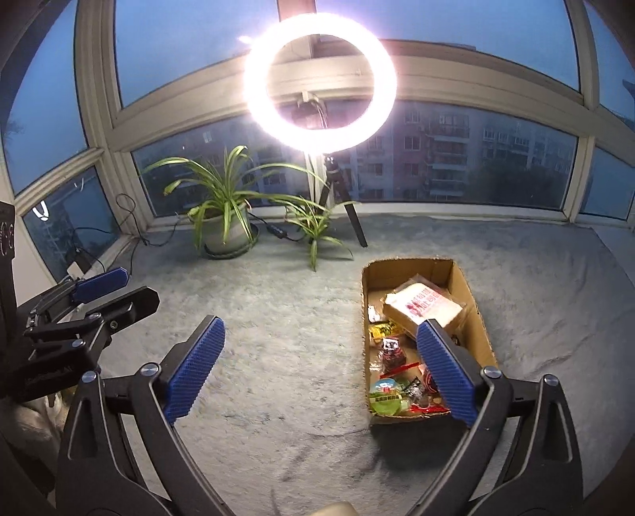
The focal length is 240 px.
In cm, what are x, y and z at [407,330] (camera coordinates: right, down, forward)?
(13.1, 11.6, 32.8)

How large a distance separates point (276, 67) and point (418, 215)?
51.9 cm

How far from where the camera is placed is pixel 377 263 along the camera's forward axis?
409mm

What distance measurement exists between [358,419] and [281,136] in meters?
0.47

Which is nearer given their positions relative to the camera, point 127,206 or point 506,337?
point 506,337

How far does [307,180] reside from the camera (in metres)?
0.65

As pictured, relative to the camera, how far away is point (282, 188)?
677mm

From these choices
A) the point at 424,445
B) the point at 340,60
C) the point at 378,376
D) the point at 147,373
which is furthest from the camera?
the point at 340,60

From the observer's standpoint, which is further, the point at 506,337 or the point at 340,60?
the point at 340,60

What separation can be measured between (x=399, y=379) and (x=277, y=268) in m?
0.34

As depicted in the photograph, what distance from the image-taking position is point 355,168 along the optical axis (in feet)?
2.03

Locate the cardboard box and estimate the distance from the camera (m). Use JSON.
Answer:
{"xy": [474, 318], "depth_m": 0.297}

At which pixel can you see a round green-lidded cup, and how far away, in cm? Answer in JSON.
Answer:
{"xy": [387, 397], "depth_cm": 25.2}

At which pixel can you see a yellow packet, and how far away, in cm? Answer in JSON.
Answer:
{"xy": [383, 328], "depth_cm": 35.6}

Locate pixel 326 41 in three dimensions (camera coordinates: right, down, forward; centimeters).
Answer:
(1.8, -47.4, 40.2)

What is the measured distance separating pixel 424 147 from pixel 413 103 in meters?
0.12

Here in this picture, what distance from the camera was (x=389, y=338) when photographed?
1.023ft

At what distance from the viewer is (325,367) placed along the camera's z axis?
329 millimetres

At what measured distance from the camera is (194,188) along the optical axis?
712 mm

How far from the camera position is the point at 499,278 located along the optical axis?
40.7cm
